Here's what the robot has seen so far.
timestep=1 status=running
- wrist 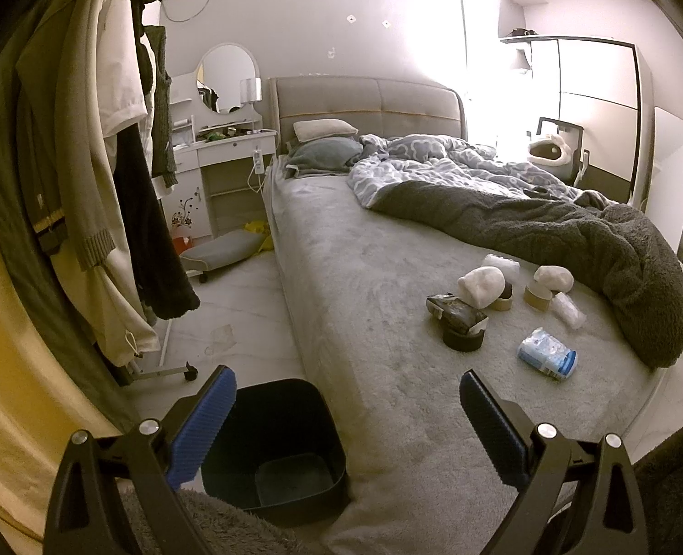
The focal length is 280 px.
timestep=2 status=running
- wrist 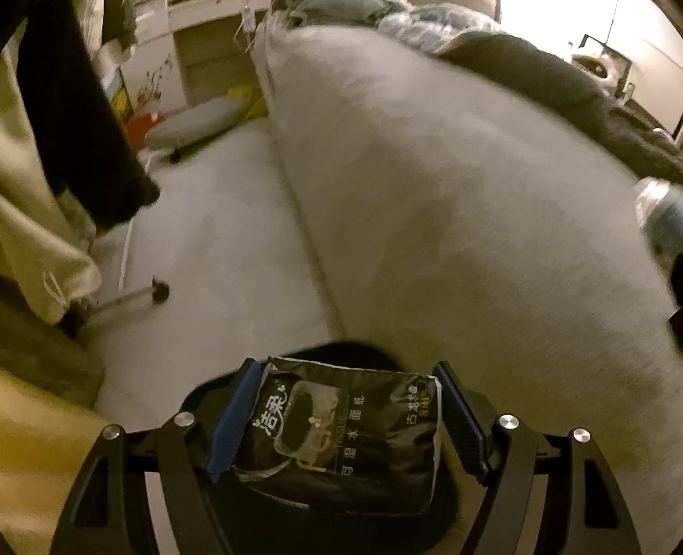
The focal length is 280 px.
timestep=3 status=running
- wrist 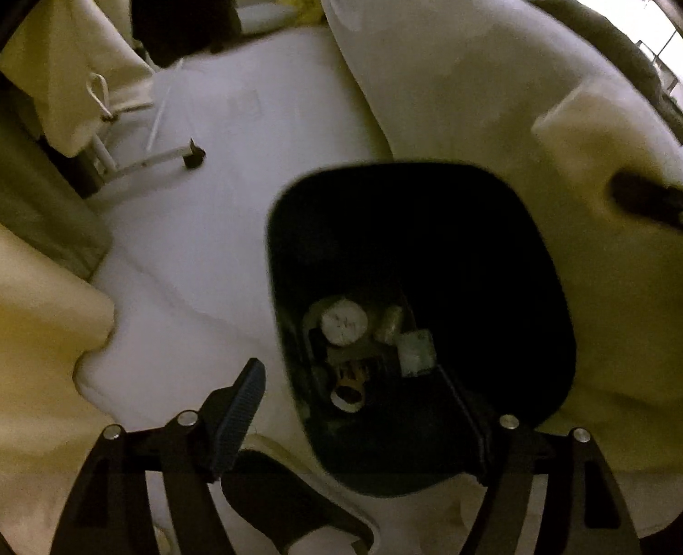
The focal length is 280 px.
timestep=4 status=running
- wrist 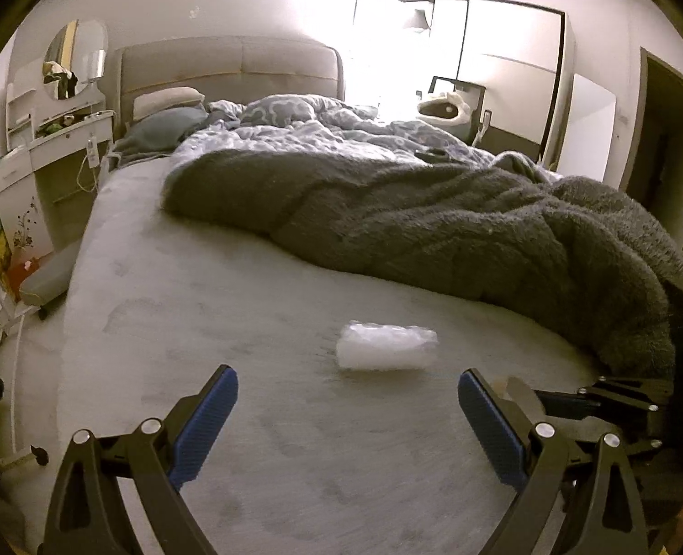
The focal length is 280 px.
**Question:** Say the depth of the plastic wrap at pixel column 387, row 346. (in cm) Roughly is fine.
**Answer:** 17cm

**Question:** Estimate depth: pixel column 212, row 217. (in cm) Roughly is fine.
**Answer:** 33cm

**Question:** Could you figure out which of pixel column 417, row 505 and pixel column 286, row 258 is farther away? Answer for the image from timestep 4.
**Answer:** Pixel column 286, row 258

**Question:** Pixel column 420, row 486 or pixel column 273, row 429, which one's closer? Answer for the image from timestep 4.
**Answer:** Pixel column 420, row 486

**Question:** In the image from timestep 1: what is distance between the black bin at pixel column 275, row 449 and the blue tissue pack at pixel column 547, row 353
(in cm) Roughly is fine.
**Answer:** 55cm

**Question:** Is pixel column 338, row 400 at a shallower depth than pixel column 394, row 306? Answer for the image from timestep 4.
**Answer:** Yes

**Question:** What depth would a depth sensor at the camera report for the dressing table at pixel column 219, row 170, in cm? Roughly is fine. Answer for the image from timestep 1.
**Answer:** 157cm

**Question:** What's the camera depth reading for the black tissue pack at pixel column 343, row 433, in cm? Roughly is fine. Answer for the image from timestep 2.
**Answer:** 8cm

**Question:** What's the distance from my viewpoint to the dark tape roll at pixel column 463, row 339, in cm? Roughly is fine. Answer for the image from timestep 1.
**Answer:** 29cm

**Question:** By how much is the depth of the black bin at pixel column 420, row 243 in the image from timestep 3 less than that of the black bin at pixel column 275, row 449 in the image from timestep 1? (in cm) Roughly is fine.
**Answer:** 22cm

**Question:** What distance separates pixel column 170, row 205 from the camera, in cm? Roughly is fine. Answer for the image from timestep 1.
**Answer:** 144cm

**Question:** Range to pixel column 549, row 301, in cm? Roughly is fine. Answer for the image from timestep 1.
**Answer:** 33cm

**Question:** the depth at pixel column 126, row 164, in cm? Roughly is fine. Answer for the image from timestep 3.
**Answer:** 43cm

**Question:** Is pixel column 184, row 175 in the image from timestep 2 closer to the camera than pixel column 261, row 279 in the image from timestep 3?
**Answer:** No

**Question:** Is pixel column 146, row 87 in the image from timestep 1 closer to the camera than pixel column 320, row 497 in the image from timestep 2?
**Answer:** No

